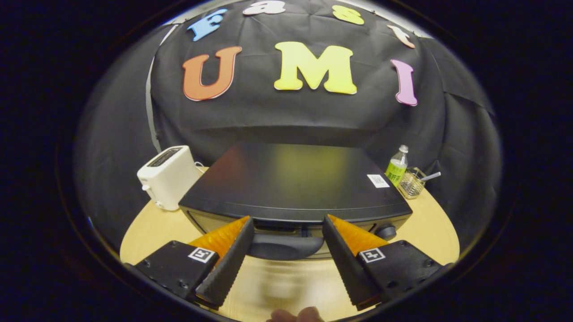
The toaster oven located at [291, 183] lies at roughly nineteen centimetres from the camera.
The spot at [322, 230] lies at roughly thirteen centimetres from the camera.
The spot at [298, 75] lies at roughly forty-seven centimetres from the camera.
